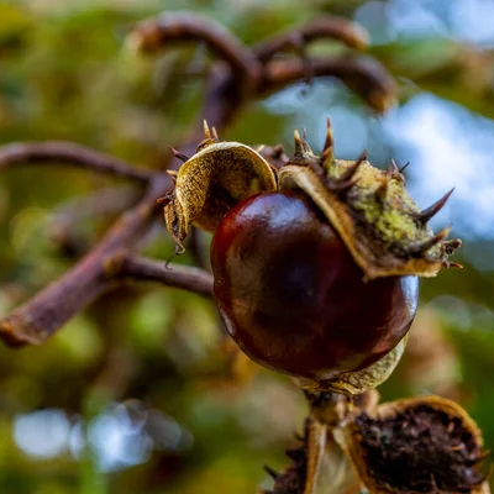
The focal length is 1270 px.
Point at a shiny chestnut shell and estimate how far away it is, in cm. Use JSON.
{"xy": [303, 290], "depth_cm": 17.9}
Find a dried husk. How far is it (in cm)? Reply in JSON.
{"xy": [369, 213], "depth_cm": 17.6}
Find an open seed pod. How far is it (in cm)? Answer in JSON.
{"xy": [310, 256], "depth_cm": 17.8}
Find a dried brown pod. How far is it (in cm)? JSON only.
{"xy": [214, 184], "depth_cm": 19.9}
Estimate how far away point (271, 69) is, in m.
0.29
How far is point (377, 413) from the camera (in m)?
0.22
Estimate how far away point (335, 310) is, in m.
0.18
